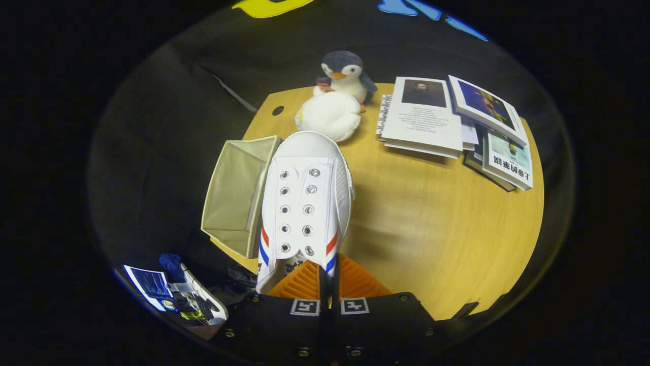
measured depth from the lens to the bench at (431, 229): 313 mm.
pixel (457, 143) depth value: 241 mm.
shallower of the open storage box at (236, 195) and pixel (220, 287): The open storage box at (236, 195).
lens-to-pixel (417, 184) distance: 349 mm.
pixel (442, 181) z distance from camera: 327 mm.
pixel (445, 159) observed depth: 335 mm.
